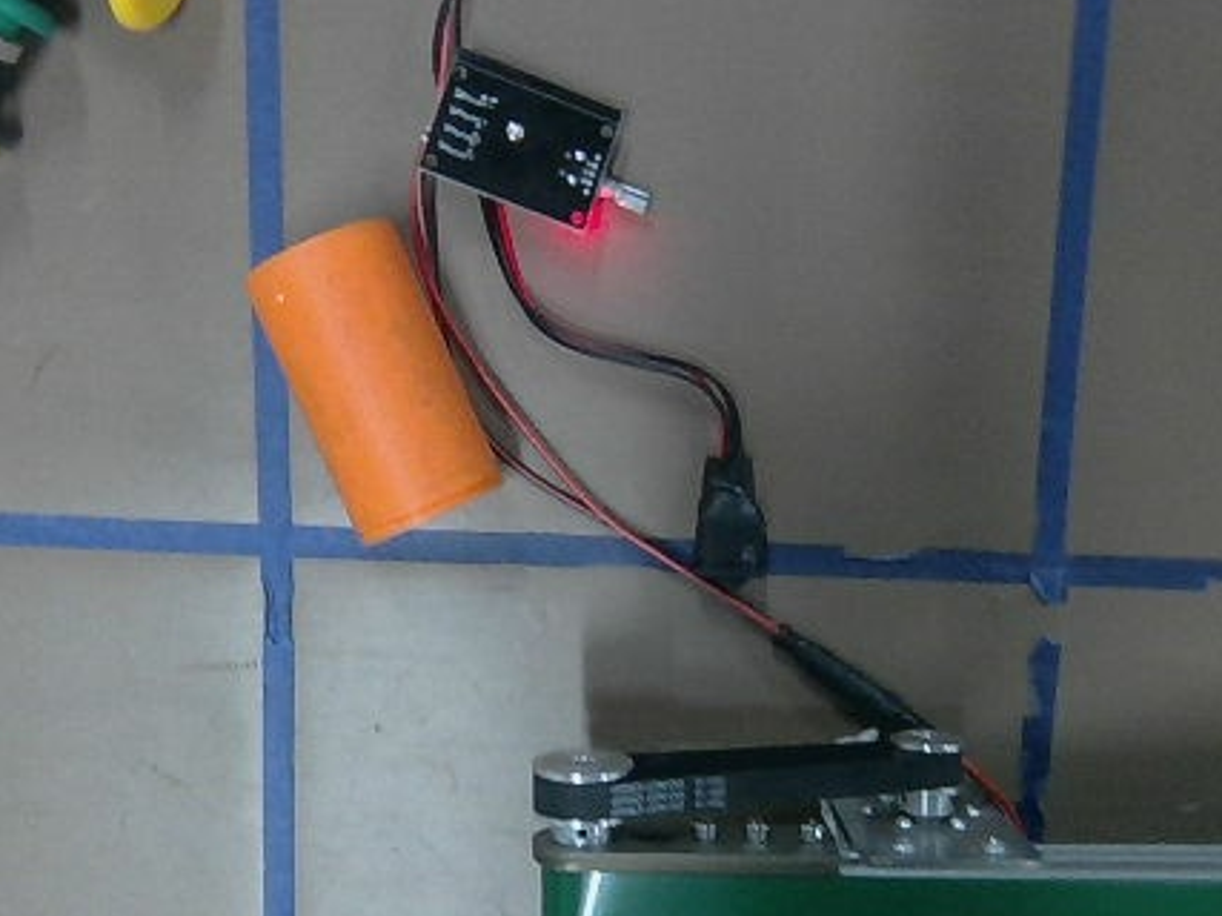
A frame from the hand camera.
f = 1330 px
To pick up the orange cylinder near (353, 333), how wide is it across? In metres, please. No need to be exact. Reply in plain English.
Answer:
In reality, the orange cylinder near (353, 333) is 0.04 meters wide.
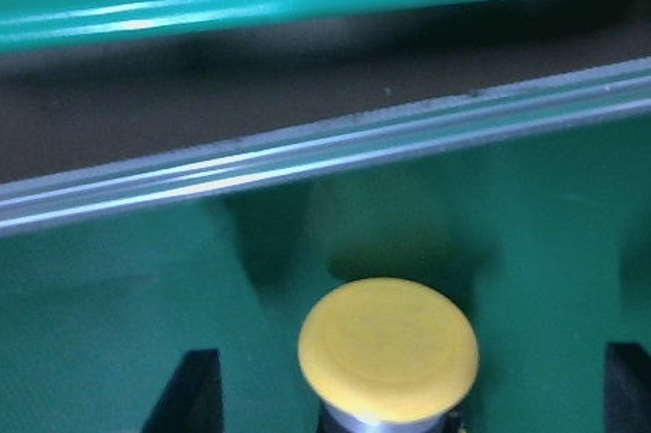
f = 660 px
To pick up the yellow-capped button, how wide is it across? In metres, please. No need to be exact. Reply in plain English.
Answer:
In reality, the yellow-capped button is 0.04 meters wide.
